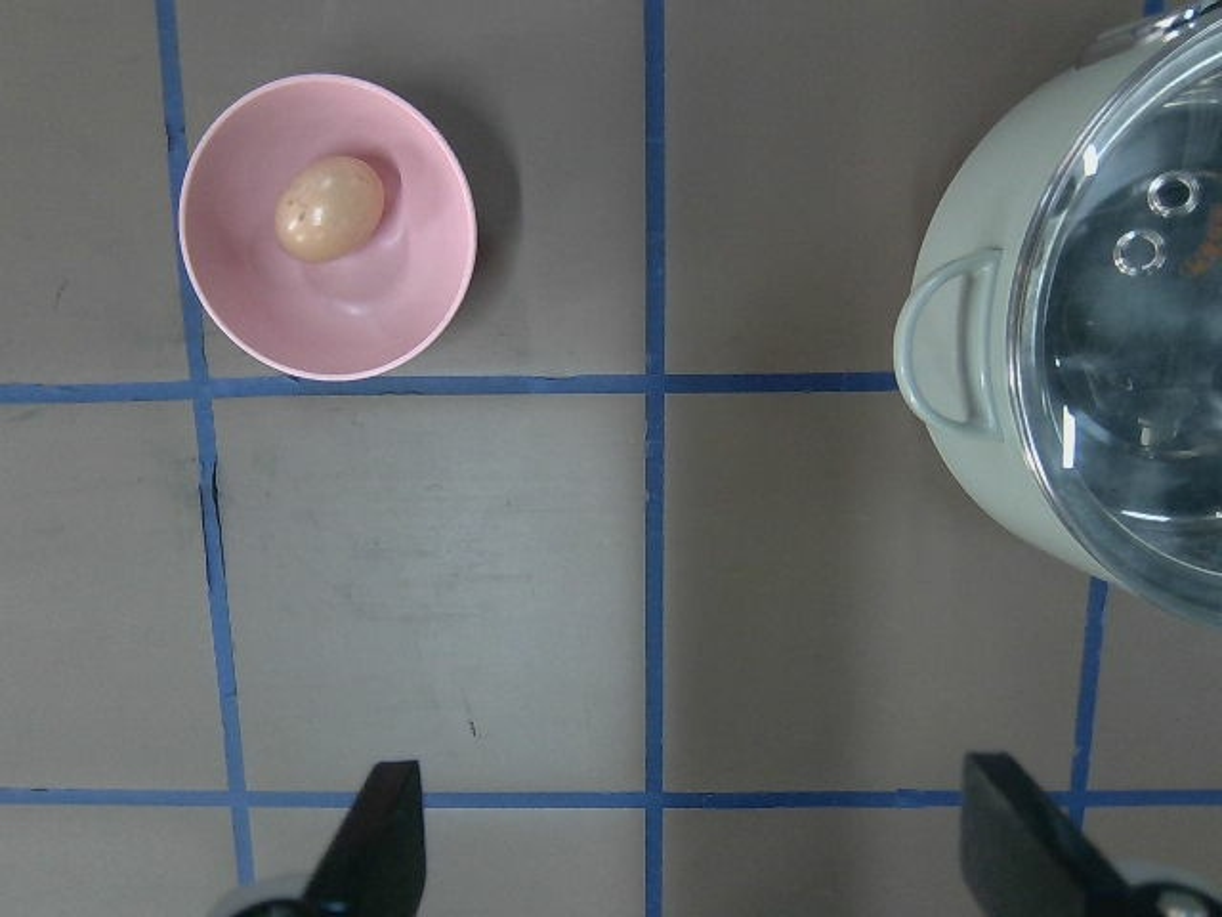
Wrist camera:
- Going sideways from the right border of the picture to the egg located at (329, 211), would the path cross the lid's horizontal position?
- yes
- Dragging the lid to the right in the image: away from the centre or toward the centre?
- away from the centre
